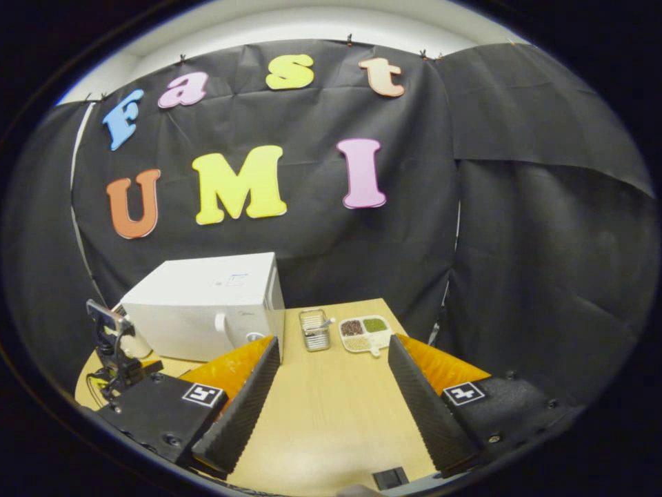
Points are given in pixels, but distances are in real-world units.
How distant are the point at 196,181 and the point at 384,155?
726mm

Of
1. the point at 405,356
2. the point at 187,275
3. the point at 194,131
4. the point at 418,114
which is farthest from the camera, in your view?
the point at 418,114

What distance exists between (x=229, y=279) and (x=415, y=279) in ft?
2.567

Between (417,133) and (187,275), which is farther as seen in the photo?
(417,133)

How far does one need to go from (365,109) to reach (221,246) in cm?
83.5

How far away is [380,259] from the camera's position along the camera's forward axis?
0.895 m

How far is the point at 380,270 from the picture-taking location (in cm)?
91.0

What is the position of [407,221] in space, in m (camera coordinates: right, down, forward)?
(0.314, -0.124, 0.854)

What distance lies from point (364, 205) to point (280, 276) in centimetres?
45.6

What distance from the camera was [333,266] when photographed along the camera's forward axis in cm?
87.5

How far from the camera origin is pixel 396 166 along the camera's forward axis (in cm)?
77.8

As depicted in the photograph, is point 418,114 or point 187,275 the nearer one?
point 187,275

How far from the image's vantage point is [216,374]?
0.278 feet

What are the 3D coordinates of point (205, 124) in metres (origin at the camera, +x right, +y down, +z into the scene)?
(-0.481, -0.550, 0.616)

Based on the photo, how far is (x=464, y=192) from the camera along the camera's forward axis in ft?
2.535

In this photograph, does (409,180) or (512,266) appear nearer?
(512,266)

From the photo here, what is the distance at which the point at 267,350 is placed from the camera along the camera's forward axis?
122mm

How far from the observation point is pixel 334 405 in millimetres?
371

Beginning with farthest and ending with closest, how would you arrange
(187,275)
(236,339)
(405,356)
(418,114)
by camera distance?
(418,114)
(187,275)
(236,339)
(405,356)

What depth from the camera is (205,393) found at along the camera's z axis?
0.060 metres

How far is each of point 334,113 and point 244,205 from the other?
528 mm

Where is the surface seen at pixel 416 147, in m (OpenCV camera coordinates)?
(0.351, -0.469, 0.761)

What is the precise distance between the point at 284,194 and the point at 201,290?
0.488 meters
